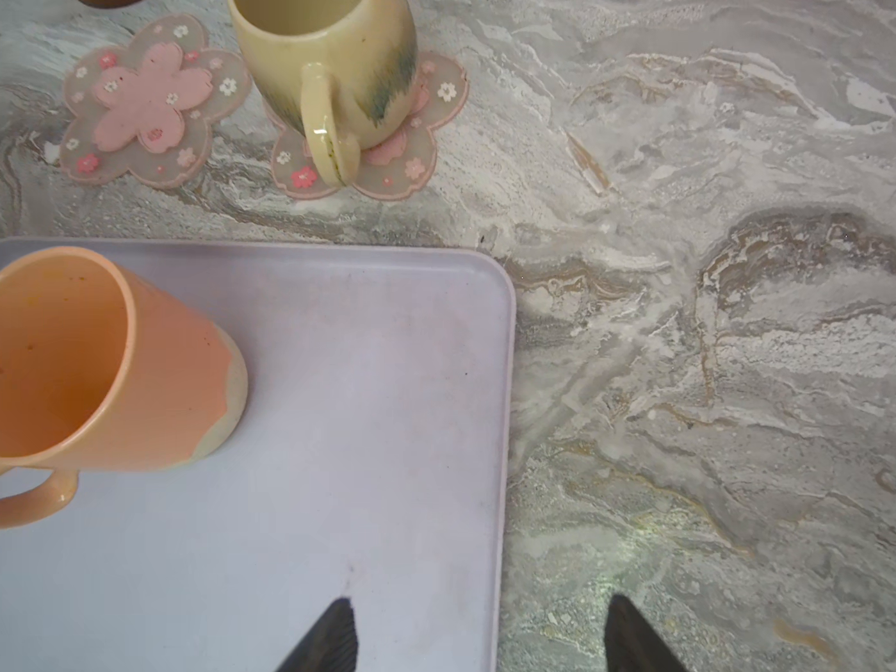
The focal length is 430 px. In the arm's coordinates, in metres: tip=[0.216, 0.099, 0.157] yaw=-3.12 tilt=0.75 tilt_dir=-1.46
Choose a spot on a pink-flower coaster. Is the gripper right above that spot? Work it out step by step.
Pink-flower coaster: pixel (424, 152)
Spot straight below the gripper: (494, 552)
Offset right in the picture: about -0.045 m
Offset up in the picture: about 0.246 m
Picture right, in the arm's axes = (cos(yaw), sin(yaw)) = (cos(-3.12), sin(-3.12)) = (-1.000, -0.022)
Picture up, in the arm's axes = (-sin(yaw), cos(yaw)) = (0.022, -1.000)
Move = offset right * picture right + offset up * picture up = -0.045 * (-1.000, -0.022) + 0.246 * (0.022, -1.000) = (0.050, -0.245) m
Target = tip + move = (0.216, 0.099) + (0.050, -0.245) = (0.266, -0.146) m
Length of the move = sqrt(0.050^2 + (-0.245)^2) = 0.250 m
Lined up (within 0.02 m)? 0.250 >= 0.02, so no
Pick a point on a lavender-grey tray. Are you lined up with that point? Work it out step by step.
Lavender-grey tray: pixel (357, 399)
Spot straight below the gripper: (494, 552)
Offset right in the picture: about -0.082 m
Offset up in the picture: about 0.082 m
Picture right, in the arm's axes = (cos(yaw), sin(yaw)) = (cos(-3.12), sin(-3.12)) = (-1.000, -0.022)
Picture up, in the arm's axes = (-sin(yaw), cos(yaw)) = (0.022, -1.000)
Move = offset right * picture right + offset up * picture up = -0.082 * (-1.000, -0.022) + 0.082 * (0.022, -1.000) = (0.084, -0.080) m
Target = tip + move = (0.216, 0.099) + (0.084, -0.080) = (0.300, 0.019) m
Length of the move = sqrt(0.084^2 + (-0.080)^2) = 0.116 m
Lined up (within 0.02 m)? 0.116 >= 0.02, so no
